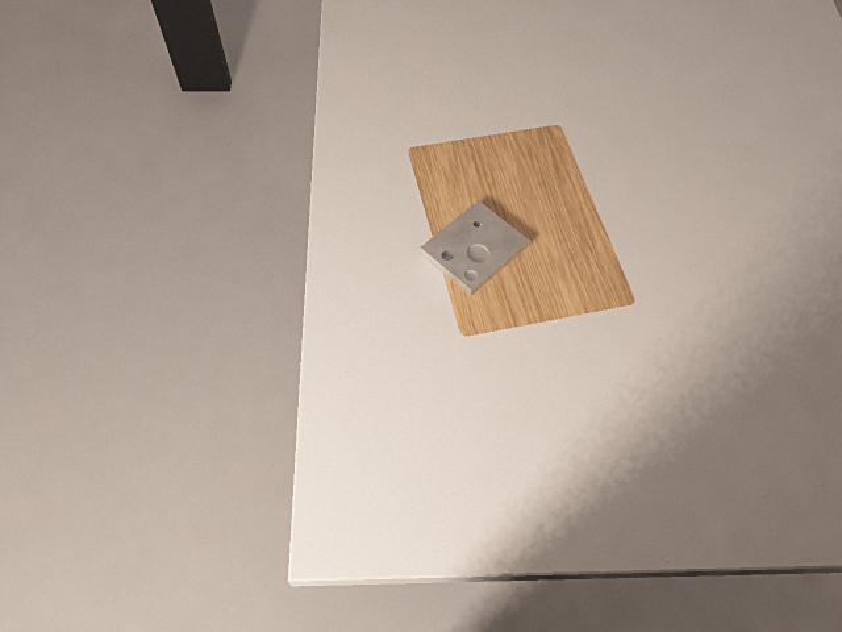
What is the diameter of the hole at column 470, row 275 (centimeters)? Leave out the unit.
1.5
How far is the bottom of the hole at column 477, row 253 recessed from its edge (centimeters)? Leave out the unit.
0.4
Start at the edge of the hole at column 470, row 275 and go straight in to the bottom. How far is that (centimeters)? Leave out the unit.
0.4
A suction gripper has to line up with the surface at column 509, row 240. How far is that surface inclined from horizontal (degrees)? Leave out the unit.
0
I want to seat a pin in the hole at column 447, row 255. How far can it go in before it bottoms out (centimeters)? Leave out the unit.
1.1
